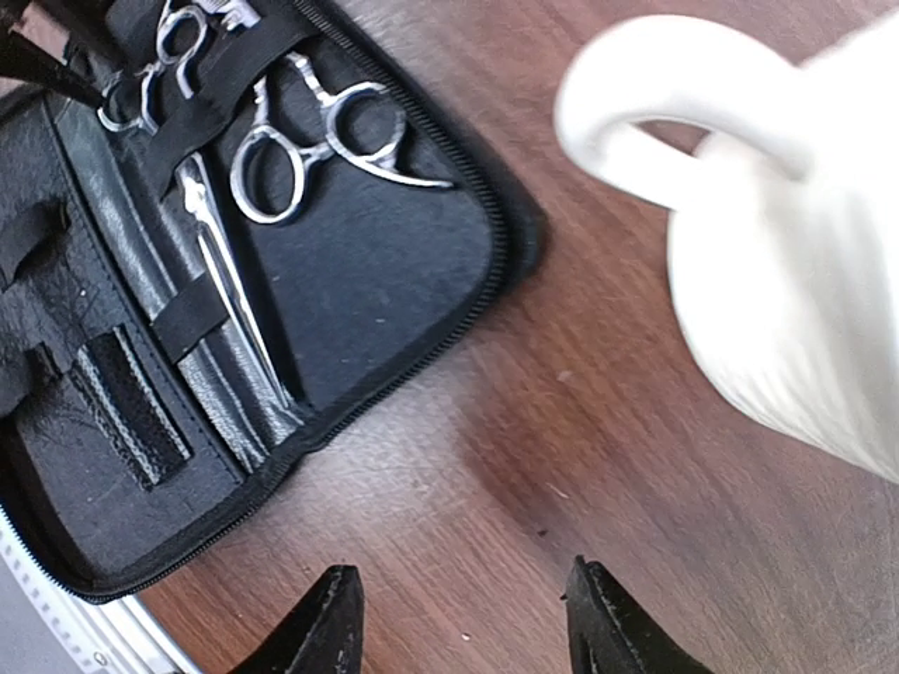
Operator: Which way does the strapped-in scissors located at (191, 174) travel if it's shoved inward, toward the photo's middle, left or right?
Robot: Right
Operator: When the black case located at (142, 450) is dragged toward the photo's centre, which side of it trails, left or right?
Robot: Left
